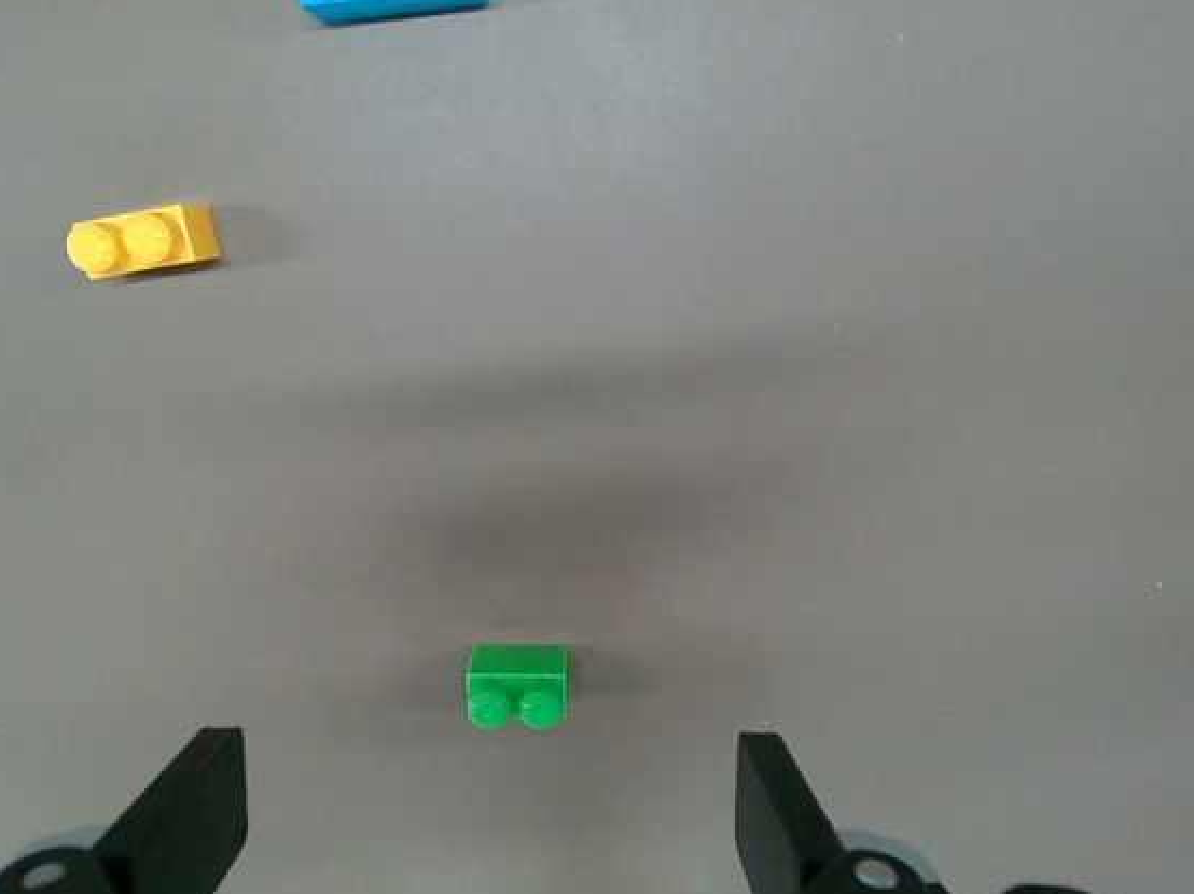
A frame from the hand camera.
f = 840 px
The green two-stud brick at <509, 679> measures 6.2cm across.
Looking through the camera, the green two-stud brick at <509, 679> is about 51.8cm away.
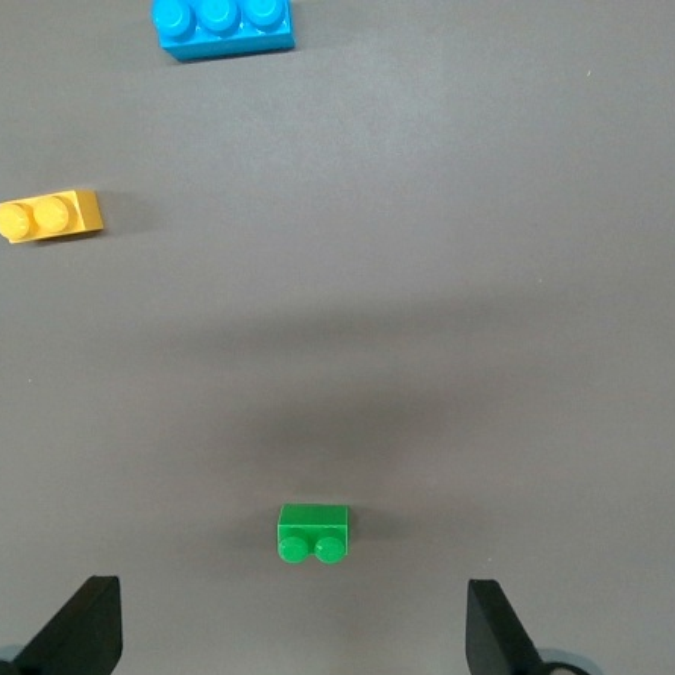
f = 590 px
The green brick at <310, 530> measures 6.1cm across.
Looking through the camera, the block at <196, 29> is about 40.7cm away.
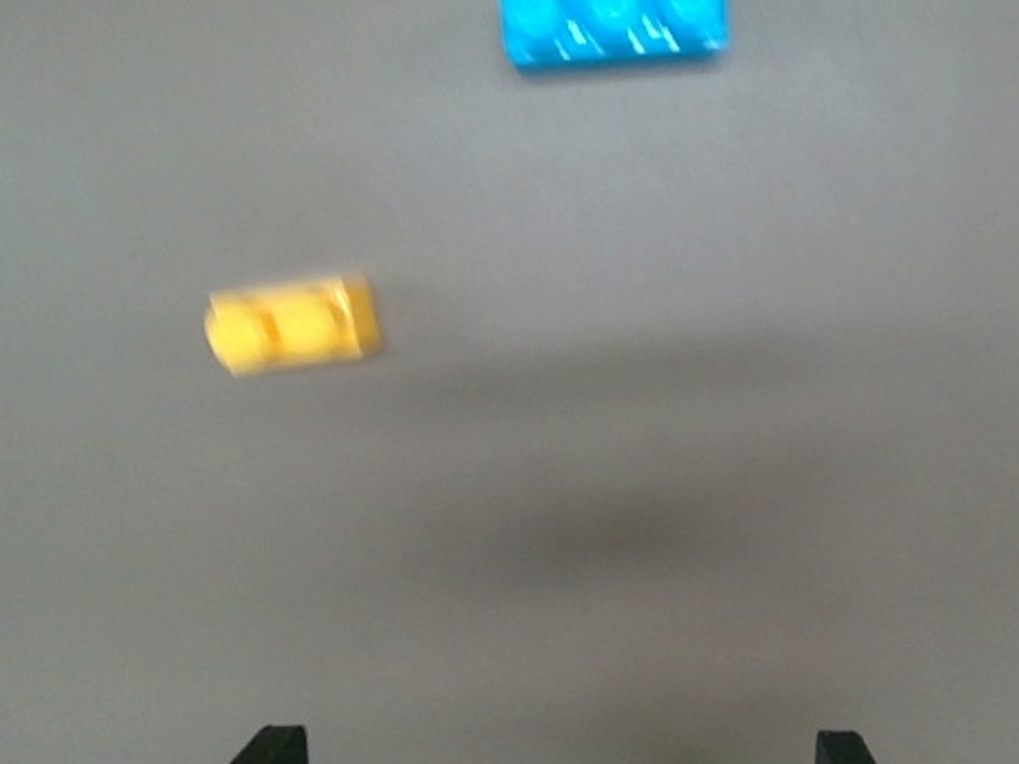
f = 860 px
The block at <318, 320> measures 3.7cm across.
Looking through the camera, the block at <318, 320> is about 39.3cm away.
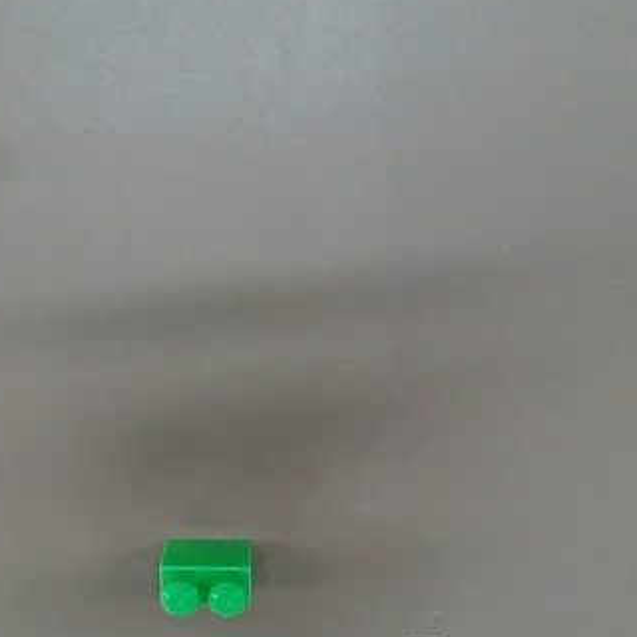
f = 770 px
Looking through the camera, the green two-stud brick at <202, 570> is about 51.8cm away.
